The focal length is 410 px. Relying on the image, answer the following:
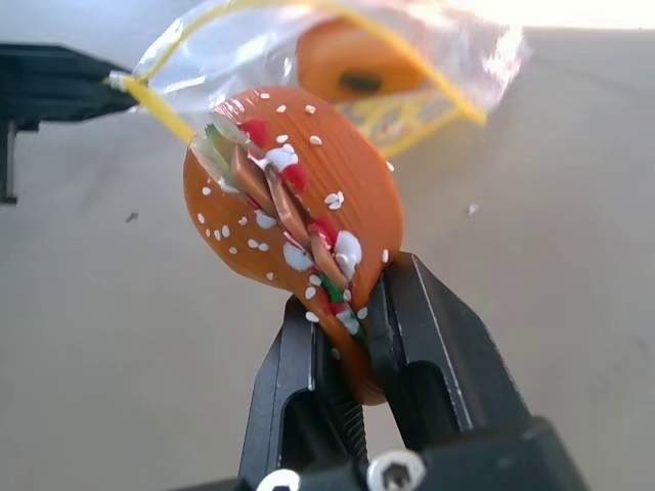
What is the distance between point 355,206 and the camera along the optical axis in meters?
0.075

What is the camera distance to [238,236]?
0.250ft

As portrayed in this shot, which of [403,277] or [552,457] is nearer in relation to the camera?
[552,457]

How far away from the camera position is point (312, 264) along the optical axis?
71 millimetres

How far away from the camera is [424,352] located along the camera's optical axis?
6.1cm

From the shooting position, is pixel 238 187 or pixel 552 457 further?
pixel 238 187

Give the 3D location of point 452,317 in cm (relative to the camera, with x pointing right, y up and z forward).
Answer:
(2.1, -1.2, 6.5)

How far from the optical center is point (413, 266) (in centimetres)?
7.4

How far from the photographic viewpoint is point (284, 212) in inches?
2.78

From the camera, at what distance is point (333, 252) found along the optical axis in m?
0.072

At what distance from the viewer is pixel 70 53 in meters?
0.195

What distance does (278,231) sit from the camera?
7.3cm

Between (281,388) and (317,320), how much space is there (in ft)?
0.044

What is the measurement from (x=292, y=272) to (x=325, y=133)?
1.09 inches

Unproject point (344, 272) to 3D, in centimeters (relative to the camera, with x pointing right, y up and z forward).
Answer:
(0.4, -0.5, 7.1)

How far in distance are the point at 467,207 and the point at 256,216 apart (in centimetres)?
18.9

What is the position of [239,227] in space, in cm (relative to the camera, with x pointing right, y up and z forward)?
(-1.5, 0.3, 7.6)

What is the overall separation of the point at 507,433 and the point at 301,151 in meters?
0.055

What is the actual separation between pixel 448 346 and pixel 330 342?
0.069ft

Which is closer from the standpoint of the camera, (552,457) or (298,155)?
(552,457)

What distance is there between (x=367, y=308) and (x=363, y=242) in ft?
0.039
